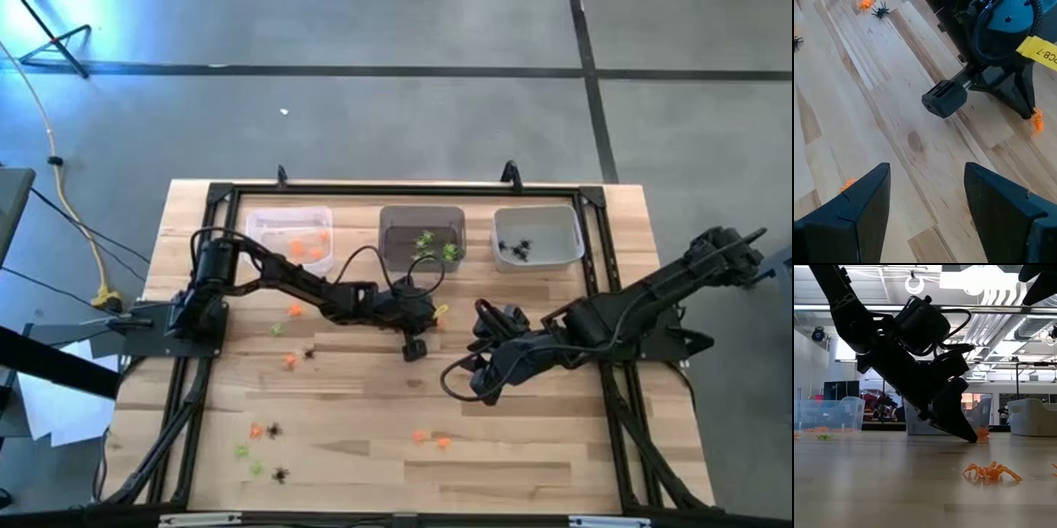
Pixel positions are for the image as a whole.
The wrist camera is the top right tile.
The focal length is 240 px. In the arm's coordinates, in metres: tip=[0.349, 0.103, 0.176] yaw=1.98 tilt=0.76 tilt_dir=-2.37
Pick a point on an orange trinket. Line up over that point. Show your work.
Orange trinket: pixel (1036, 121)
Where the gripper would land: (969, 198)
Offset right in the picture ≈ 0.086 m
Offset up in the picture ≈ 0.085 m
Picture right, in the arm's axes = (cos(yaw), sin(yaw)) = (cos(1.98), sin(1.98)) = (-0.398, 0.917)
Picture up, in the arm's axes = (-sin(yaw), cos(yaw)) = (-0.917, -0.398)
Move = offset right × picture right + offset up × picture up = 0.086 × (-0.398, 0.917) + 0.085 × (-0.917, -0.398) = (-0.112, 0.045) m
New position = tip + move = (0.349, 0.103) + (-0.112, 0.045) = (0.237, 0.148) m
Distance to move = √((-0.112)² + 0.045²) = 0.121 m
Lined up before the move (within 0.02 m)? 0.121 ≥ 0.02, so no
